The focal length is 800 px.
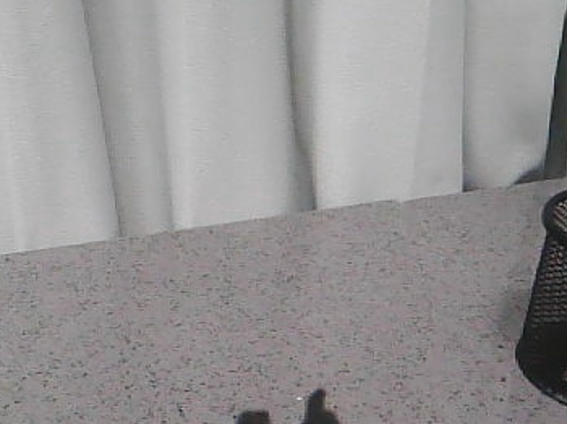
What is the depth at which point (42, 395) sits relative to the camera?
43.2cm

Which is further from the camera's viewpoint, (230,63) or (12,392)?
(230,63)

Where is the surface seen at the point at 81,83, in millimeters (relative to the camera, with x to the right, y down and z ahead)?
(-128, -82, 514)

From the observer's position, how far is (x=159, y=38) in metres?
0.53

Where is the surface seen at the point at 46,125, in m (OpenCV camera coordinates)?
(-0.150, -0.055, 0.510)

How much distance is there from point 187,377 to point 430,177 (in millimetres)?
290

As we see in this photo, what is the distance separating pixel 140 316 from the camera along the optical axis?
49.8cm

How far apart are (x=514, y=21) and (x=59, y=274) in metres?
0.40

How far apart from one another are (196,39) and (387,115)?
16.2cm

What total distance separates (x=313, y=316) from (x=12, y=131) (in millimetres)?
221

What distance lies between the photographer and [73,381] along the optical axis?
1.450 feet

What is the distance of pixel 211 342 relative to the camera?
1.564 ft

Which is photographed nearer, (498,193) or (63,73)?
(63,73)

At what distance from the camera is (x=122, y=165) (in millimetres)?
578

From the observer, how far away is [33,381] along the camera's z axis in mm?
442

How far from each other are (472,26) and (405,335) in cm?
27.4

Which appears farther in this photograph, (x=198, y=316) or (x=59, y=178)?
(x=59, y=178)

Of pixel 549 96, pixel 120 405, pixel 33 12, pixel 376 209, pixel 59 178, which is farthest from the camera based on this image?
pixel 549 96

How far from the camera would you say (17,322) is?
487 mm

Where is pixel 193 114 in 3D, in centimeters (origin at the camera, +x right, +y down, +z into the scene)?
(-6.2, -6.7, 55.0)

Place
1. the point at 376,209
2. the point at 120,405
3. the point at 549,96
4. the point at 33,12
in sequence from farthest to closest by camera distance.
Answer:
the point at 549,96, the point at 376,209, the point at 33,12, the point at 120,405

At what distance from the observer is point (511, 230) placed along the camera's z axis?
60.6 cm

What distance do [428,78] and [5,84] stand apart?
295mm
